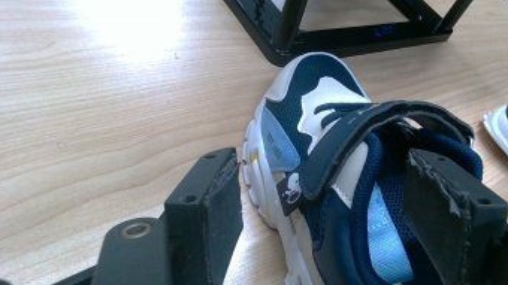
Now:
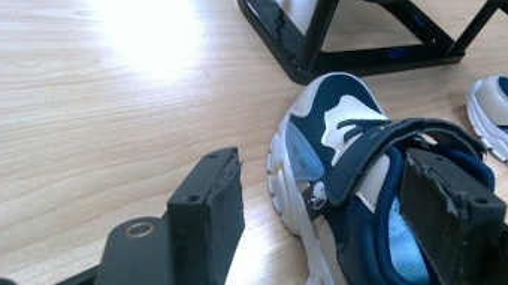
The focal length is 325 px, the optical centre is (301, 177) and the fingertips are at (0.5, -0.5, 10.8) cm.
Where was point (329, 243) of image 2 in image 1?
[305, 240]
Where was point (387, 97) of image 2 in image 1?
[372, 78]
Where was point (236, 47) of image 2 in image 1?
[209, 26]
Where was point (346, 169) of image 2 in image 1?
[322, 159]
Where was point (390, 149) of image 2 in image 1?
[369, 137]
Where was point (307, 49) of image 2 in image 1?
[284, 28]
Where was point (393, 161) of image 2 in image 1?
[372, 150]
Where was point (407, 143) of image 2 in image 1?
[388, 129]
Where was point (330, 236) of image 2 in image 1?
[307, 232]
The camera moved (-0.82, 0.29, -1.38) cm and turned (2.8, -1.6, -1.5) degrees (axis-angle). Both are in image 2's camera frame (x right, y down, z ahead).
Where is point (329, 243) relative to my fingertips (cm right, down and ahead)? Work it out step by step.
In image 1: (305, 240)
Lens distortion: small
With the camera's turn undone = (305, 240) rotated by (-2.8, 1.6, 1.5) degrees = (312, 257)
Shift in x = 312 − 329 = -17 px
Pixels from centre = 312 − 301 = 11 px
Depth = (focal length × move right − pixels from centre × move ahead) / shift = (325 × (-0.82) − 11 × (-1.38)) / (-17) = (-266.5 − (-15.18)) / (-17) = -251.32 / (-17) = 14.8 cm
Right of the camera = (x − centre x) × depth / focal length = (329 − 301) × 14.8 / 325 = 1.3 cm
Down from the camera = (y − centre y) × depth / focal length = (243 − 177) × 14.8 / 325 = 3.0 cm
From the fingertips = (right, down, depth) − fingertips = (1.3, 3.0, 14.8) − (0.5, -0.5, 10.8) = (0.8, 3.5, 4.0) cm
Is that point where the fingertips would close? no
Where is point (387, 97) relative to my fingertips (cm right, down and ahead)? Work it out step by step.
In image 1: (372, 78)
Lens distortion: small
With the camera's turn undone = (372, 78) rotated by (-2.8, 1.6, 1.5) degrees = (383, 97)
Shift in x = 383 − 387 = -4 px, too small to triangulate
Depth ≈ 32.6 cm
Right of the camera = (x − centre x) × depth / focal length = (387 − 301) × 32.6 / 325 = 8.6 cm
Down from the camera = (y − centre y) × depth / focal length = (97 − 177) × 32.6 / 325 = -8.0 cm
From the fingertips = (right, down, depth) − fingertips = (8.6, -8.0, 32.6) − (0.5, -0.5, 10.8) = (8.1, -7.5, 21.8) cm
Is that point where the fingertips would close? no
